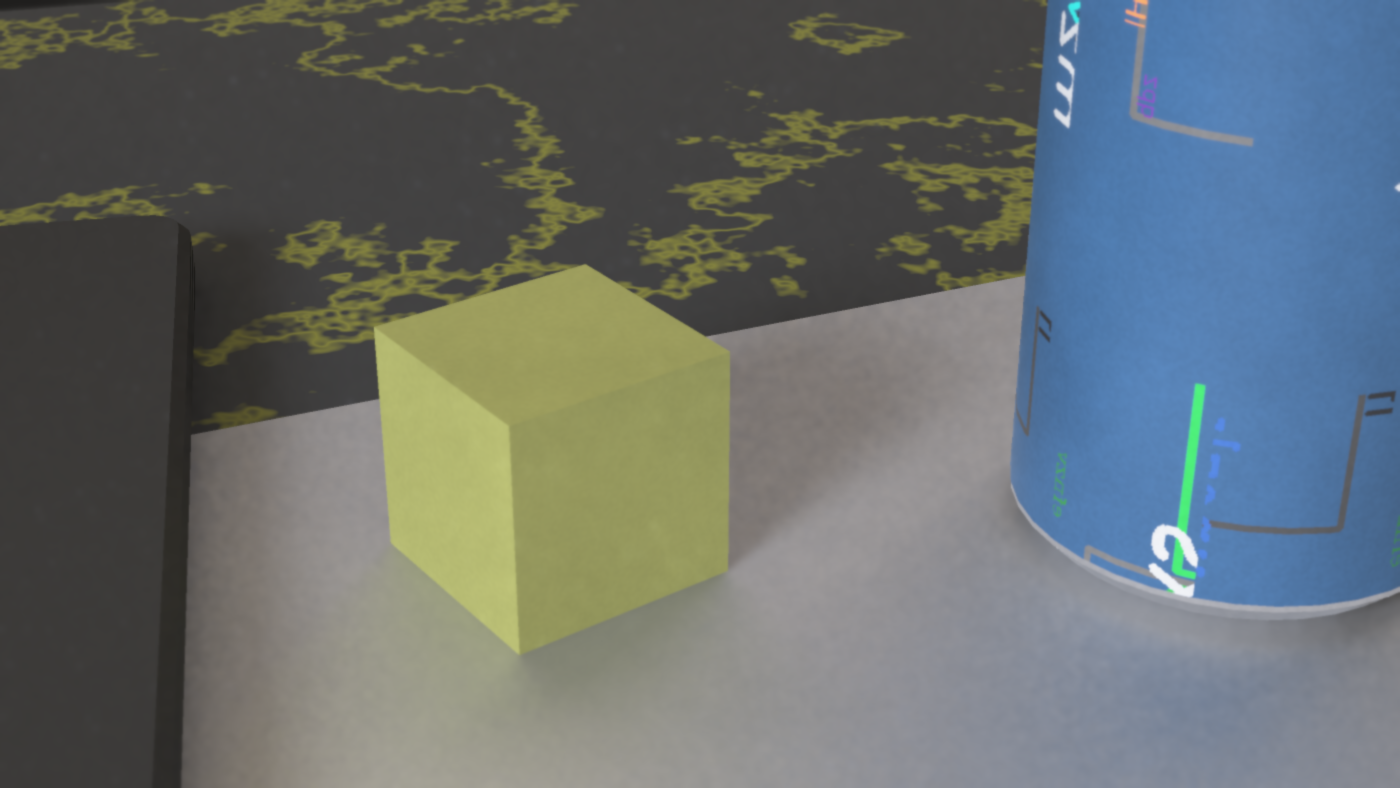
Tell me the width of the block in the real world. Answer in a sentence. I'd estimate 2.1 inches.
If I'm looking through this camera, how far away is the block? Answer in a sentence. It's roughly 11.0 inches from the lens.
